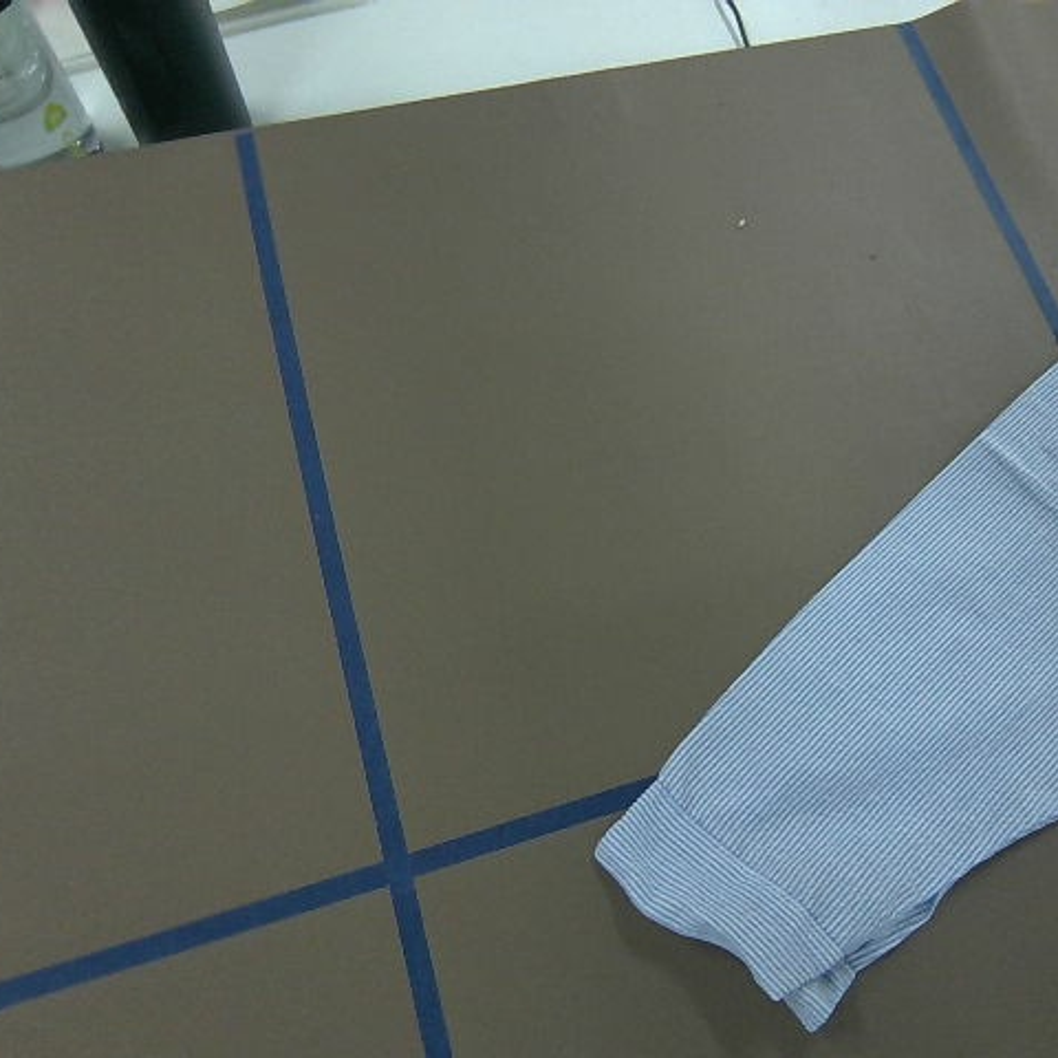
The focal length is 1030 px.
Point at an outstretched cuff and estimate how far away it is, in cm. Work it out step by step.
Location: (741, 926)
Endpoints: (620, 821), (834, 1005)
Apparent size = sqrt((834 - 620)^2 + (1005 - 821)^2) = 282 px
Physical size: about 11.4 cm
Depth = focal length * physical size / apparent size = 1030 * 11.4 / 282 = 41.6 cm
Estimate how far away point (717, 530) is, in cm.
49.8
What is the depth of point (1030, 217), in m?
0.59
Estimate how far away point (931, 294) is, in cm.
56.5
